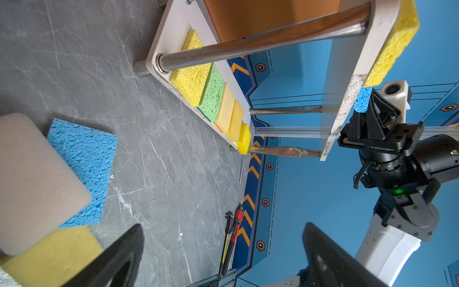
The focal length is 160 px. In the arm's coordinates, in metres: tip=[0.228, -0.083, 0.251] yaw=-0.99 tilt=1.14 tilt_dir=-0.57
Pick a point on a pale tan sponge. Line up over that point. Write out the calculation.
Pale tan sponge: pixel (43, 195)
Going straight down, the gripper lands at: (68, 183)
Offset right in the picture: about -0.019 m
Offset up in the picture: about -0.007 m
Picture right, in the arm's axes = (cos(yaw), sin(yaw)) = (cos(-0.99), sin(-0.99)) = (0.549, -0.836)
Picture up, in the arm's axes = (-sin(yaw), cos(yaw)) = (0.836, 0.549)
Move = offset right * picture right + offset up * picture up = -0.019 * (0.549, -0.836) + (-0.007) * (0.836, 0.549) = (-0.016, 0.012) m
Goal = tip + move = (0.228, -0.083) + (-0.016, 0.012) = (0.212, -0.071) m
Distance to move = sqrt((-0.016)^2 + 0.012^2) = 0.02000 m
Lined up before the move (within 0.02 m)? 0.02000 >= 0.02, so no
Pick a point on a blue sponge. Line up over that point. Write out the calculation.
Blue sponge: pixel (85, 146)
Going straight down, the gripper lands at: (68, 183)
Offset right in the picture: about 0.032 m
Offset up in the picture: about 0.034 m
Picture right, in the arm's axes = (cos(yaw), sin(yaw)) = (cos(-0.99), sin(-0.99)) = (0.549, -0.836)
Picture up, in the arm's axes = (-sin(yaw), cos(yaw)) = (0.836, 0.549)
Move = offset right * picture right + offset up * picture up = 0.032 * (0.549, -0.836) + 0.034 * (0.836, 0.549) = (0.046, -0.008) m
Goal = tip + move = (0.228, -0.083) + (0.046, -0.008) = (0.274, -0.091) m
Distance to move = sqrt(0.046^2 + (-0.008)^2) = 0.047 m
Lined up before the move (within 0.02 m)? 0.047 >= 0.02, so no
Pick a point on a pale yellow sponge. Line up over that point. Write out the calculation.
Pale yellow sponge: pixel (405, 28)
Going straight down, the gripper lands at: (68, 183)
Offset right in the picture: about 0.118 m
Offset up in the picture: about 0.136 m
Picture right, in the arm's axes = (cos(yaw), sin(yaw)) = (cos(-0.99), sin(-0.99)) = (0.549, -0.836)
Picture up, in the arm's axes = (-sin(yaw), cos(yaw)) = (0.836, 0.549)
Move = offset right * picture right + offset up * picture up = 0.118 * (0.549, -0.836) + 0.136 * (0.836, 0.549) = (0.178, -0.024) m
Goal = tip + move = (0.228, -0.083) + (0.178, -0.024) = (0.406, -0.107) m
Distance to move = sqrt(0.178^2 + (-0.024)^2) = 0.180 m
Lined up before the move (within 0.02 m)? 0.180 >= 0.02, so no
